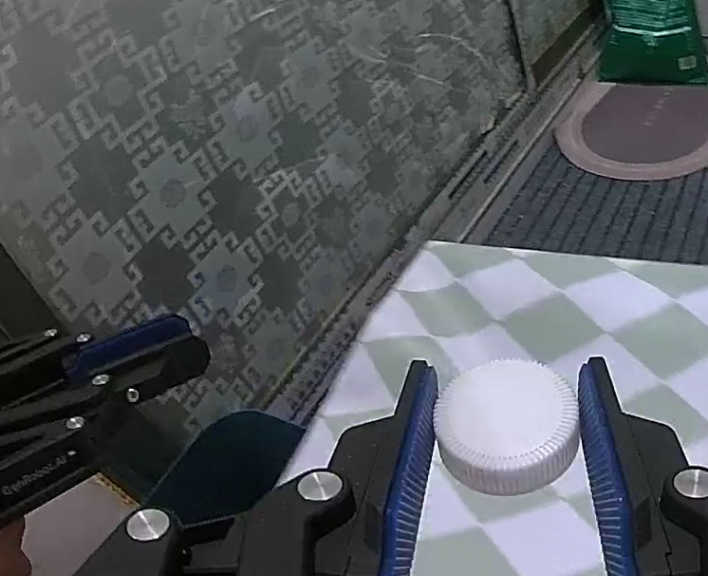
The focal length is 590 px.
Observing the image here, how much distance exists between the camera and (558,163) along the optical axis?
106.7 cm

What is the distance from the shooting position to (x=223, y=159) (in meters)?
0.598

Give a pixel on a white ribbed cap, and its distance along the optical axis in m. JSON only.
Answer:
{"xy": [508, 427], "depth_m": 0.110}

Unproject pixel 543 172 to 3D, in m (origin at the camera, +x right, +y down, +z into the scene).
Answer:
(0.361, -0.221, 1.061)

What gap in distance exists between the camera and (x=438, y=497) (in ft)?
0.668

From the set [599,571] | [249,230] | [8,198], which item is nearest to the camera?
[599,571]

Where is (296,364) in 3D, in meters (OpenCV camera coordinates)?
(-0.075, 0.097, 0.741)

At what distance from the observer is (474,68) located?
0.914 meters

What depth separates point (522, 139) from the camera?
1055 millimetres

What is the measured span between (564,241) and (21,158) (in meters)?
0.797

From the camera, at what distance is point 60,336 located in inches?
9.78

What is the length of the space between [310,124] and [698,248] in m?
0.609

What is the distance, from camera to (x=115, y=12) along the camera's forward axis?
1.516ft

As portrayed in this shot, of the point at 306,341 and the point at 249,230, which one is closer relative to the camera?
the point at 249,230

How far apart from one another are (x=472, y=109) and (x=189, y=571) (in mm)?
947

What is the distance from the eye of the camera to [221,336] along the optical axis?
64.5 centimetres

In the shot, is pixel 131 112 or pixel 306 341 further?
pixel 306 341

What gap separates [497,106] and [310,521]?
1.021m
